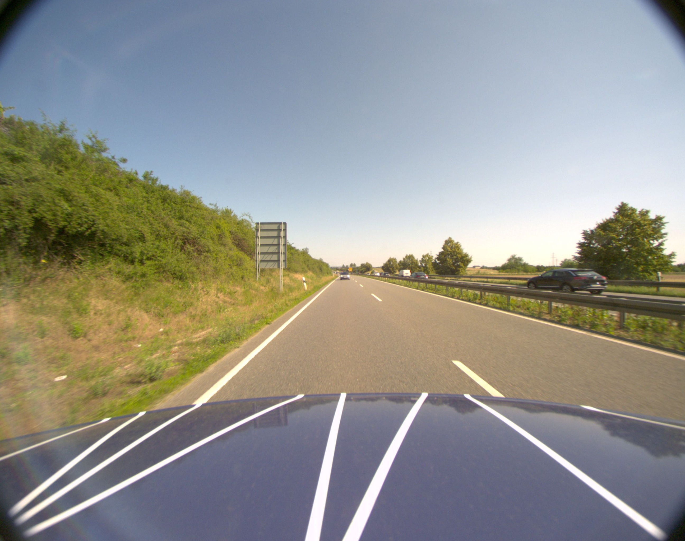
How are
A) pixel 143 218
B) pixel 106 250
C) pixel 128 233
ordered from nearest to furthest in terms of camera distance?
pixel 106 250, pixel 128 233, pixel 143 218

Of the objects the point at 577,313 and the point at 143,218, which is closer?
the point at 577,313

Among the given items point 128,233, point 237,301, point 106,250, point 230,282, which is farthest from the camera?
point 230,282

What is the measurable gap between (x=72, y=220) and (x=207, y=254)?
674 cm

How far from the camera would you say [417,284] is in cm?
2406

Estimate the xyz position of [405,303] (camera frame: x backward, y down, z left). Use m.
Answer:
(-11.82, 1.48, -3.03)

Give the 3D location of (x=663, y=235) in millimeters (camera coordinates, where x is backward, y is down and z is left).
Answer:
(-17412, -2722, -23177)

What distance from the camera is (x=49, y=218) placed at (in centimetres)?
544

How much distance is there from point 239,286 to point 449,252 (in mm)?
41483

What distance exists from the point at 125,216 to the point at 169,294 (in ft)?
10.3

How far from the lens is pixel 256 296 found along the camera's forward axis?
14.4 metres

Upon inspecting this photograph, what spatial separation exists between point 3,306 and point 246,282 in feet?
36.9

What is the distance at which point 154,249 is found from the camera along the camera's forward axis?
925cm

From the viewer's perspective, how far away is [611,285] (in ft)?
38.2

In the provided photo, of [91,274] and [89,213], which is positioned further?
[91,274]

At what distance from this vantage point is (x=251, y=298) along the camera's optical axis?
45.2ft

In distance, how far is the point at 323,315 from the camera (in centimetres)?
920

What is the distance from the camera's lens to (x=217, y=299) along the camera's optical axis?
36.4 ft

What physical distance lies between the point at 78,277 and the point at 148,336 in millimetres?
2750

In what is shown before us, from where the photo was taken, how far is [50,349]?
4.66 meters

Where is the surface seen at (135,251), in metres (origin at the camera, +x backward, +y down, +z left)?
(-8.24, -0.76, 7.14)

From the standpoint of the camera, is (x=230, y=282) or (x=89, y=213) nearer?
(x=89, y=213)

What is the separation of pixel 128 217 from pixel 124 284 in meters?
2.78
